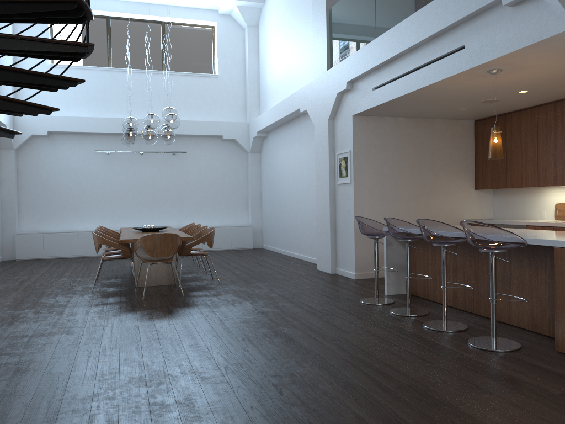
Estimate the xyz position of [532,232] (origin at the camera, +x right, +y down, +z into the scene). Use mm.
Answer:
(2349, 195, 4604)

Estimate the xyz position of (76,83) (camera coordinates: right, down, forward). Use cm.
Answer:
(-169, -105, 402)

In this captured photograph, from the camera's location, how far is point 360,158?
7.50m

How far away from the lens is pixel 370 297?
5944 millimetres

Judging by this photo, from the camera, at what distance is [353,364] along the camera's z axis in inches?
140

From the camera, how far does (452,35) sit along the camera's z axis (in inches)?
204

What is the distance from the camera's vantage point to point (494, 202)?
8249 millimetres

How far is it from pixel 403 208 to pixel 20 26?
9947 millimetres

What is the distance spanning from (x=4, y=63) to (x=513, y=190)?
11052 mm

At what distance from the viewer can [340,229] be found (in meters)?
7.95

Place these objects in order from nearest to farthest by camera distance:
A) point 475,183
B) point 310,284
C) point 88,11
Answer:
point 88,11 → point 310,284 → point 475,183

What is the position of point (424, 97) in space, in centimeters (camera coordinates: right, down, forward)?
(181, -146, 626)

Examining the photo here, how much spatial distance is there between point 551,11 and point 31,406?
15.6 ft

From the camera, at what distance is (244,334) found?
174 inches

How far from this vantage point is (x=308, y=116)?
384 inches

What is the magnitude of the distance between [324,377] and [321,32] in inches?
254

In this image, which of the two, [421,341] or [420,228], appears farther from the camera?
[420,228]

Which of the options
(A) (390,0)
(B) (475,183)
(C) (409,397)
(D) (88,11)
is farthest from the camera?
(B) (475,183)

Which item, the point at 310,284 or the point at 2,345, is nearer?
the point at 2,345

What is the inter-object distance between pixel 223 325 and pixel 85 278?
4.30 m

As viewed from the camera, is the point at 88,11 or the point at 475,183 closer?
the point at 88,11

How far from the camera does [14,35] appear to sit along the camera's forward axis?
347cm

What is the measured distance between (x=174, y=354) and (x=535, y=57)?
4183 mm
